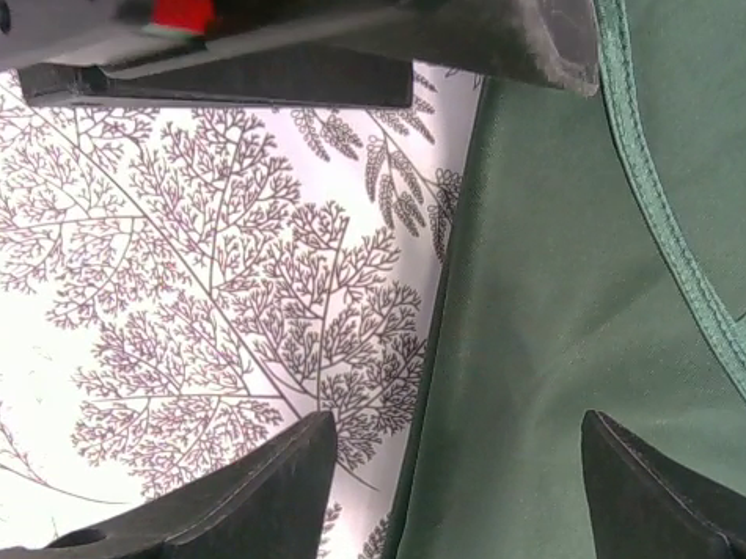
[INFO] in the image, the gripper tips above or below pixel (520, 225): Below
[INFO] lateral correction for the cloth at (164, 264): Left: 8.1 cm
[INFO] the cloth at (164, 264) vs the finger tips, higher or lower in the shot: Higher
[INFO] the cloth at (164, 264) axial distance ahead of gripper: 4.4 cm
